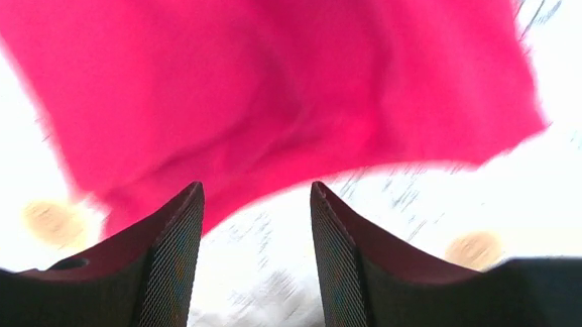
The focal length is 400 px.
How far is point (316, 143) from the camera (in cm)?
21.1
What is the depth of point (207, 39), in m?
0.186
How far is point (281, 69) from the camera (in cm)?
19.2
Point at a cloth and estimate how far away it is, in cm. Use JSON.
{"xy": [177, 27], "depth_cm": 18.3}
